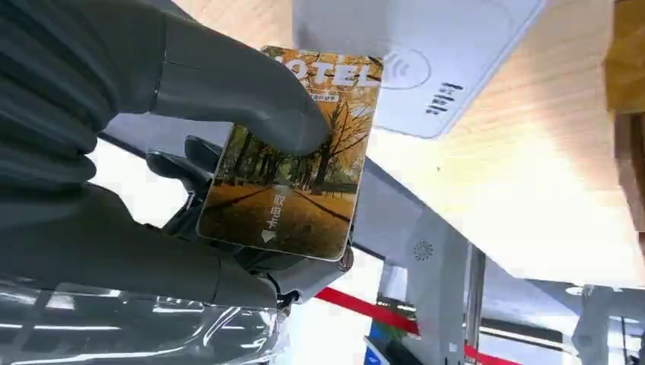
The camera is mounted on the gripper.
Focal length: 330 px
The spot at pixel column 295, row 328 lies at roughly 3.39 m from the camera.
